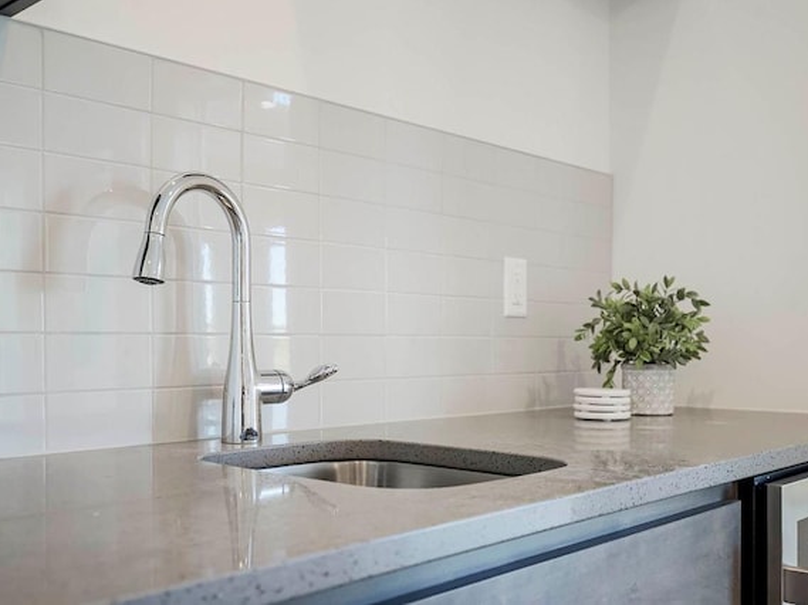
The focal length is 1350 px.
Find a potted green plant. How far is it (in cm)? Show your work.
Position in the image: (646, 338)
Endpoints: (642, 413), (651, 284)
Apparent span = sqrt((651 - 642)**2 + (413 - 284)**2) = 129 px
Real span ~ 23.4 cm
Depth = focal length * real span / apparent span = 1350 * 23.4 / 129 = 244.9 cm
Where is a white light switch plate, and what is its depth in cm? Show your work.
Position in the image: (514, 287)
Endpoints: (514, 257), (514, 315)
Apparent span = 315 - 257 = 58 px
Real span ~ 11.0 cm
Depth = focal length * real span / apparent span = 1350 * 11.0 / 58 = 256.0 cm
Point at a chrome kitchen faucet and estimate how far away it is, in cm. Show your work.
Position in the image: (242, 341)
Endpoints: (176, 176), (261, 435)
Apparent span = sqrt((261 - 176)**2 + (435 - 176)**2) = 273 px
Real span ~ 39.2 cm
Depth = focal length * real span / apparent span = 1350 * 39.2 / 273 = 193.8 cm
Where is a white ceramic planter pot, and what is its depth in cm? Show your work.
Position in the image: (651, 389)
Endpoints: (634, 365), (668, 415)
Apparent span = sqrt((668 - 634)**2 + (415 - 365)**2) = 60 px
Real span ~ 10.8 cm
Depth = focal length * real span / apparent span = 1350 * 10.8 / 60 = 243.0 cm
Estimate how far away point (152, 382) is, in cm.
196.2
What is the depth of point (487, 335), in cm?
249.1
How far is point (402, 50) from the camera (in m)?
2.345
